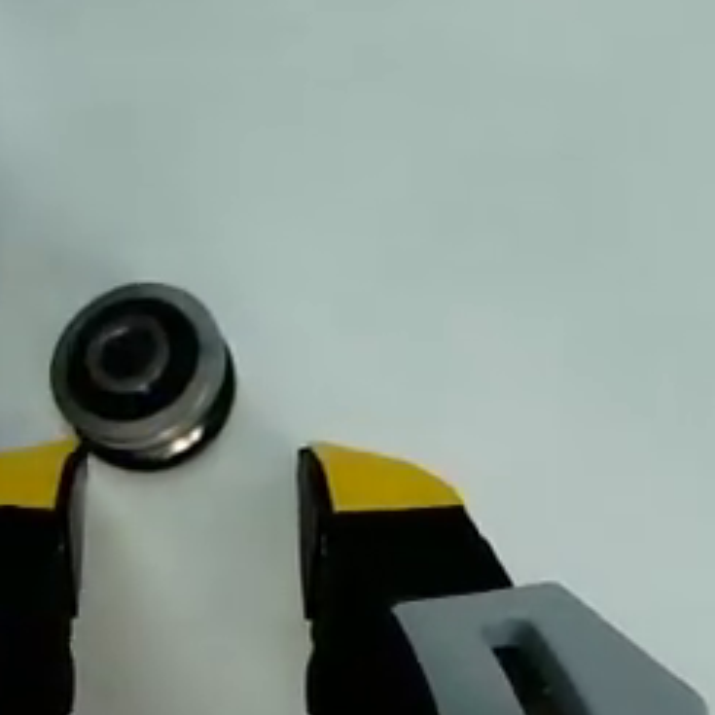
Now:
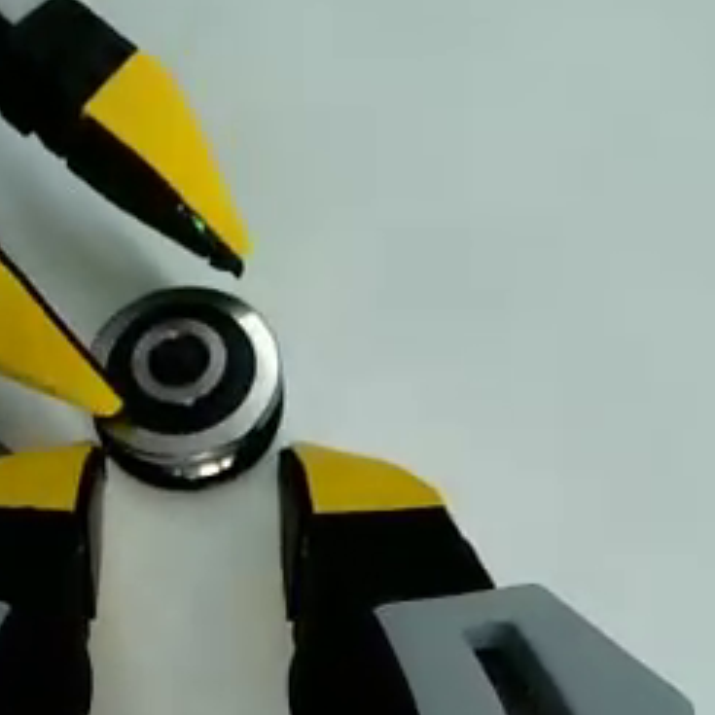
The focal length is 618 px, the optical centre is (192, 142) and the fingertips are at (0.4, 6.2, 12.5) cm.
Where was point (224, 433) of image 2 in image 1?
[179, 412]
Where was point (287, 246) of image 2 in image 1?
[232, 227]
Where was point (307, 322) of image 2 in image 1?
[258, 297]
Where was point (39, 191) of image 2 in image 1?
out of view
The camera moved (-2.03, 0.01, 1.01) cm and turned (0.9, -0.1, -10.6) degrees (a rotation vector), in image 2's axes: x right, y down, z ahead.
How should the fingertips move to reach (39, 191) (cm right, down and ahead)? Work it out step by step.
Match in image 1: out of view, so can't triangulate
Depth by eye ≈ 19.5 cm
Right of the camera ≈ -5.0 cm
Down from the camera ≈ 1.6 cm
From the fingertips = (right, down, depth) - fingertips = (-5.0, 1.6, 19.5) - (0.4, 6.2, 12.5) = (-5.4, -4.6, 7.0) cm
Between the fingers? no
